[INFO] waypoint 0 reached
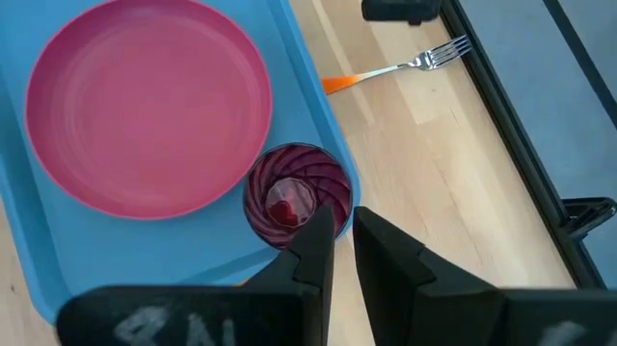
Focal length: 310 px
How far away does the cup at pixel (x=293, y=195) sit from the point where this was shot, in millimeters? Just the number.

360

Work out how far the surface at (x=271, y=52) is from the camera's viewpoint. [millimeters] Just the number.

388

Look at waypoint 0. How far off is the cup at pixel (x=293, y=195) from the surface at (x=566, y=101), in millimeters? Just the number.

1763

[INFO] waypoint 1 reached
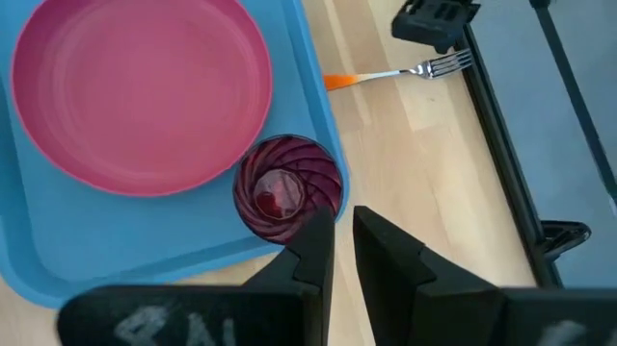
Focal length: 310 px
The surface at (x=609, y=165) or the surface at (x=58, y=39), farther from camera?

surface at (x=609, y=165)

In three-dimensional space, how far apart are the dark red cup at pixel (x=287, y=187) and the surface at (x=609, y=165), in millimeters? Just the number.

2009

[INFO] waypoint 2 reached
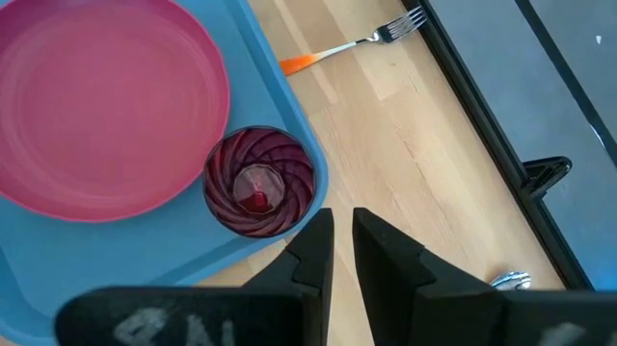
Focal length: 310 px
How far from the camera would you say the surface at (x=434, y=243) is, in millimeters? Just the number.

385

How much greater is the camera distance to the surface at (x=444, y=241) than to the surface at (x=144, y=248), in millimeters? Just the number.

62

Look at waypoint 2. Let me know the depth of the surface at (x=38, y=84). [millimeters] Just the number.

322

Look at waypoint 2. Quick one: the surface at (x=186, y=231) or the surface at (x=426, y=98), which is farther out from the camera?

surface at (x=426, y=98)

